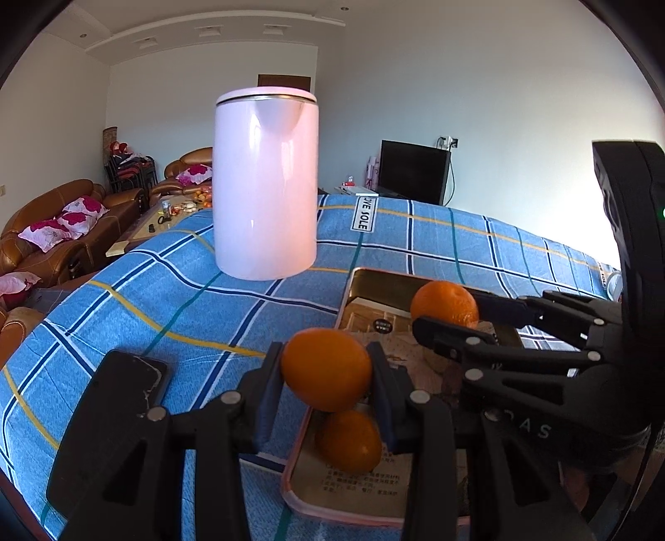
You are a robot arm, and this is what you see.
Would you say the blue checked tablecloth at (166, 291) lies more than 100 millimeters from where the camera is? (Y/N) Answer: Y.
What's the depth of the tall pink kettle at (266, 182) in this frame in mm? Digits only. Answer: 240
From where this photo was taken, how far away is the TV at (413, 170) in mm? Digits only. Answer: 1659
The shallow metal tray at (378, 276) is it farther from camera than the spot at (453, 194)? (Y/N) Answer: N.
dist the blue checked tablecloth at (166, 291) to the TV at (413, 170) in mm? Digits only. Answer: 1847
Are the camera and the spot at (412, 395) separated by more than 200 millimeters? (Y/N) Answer: N.
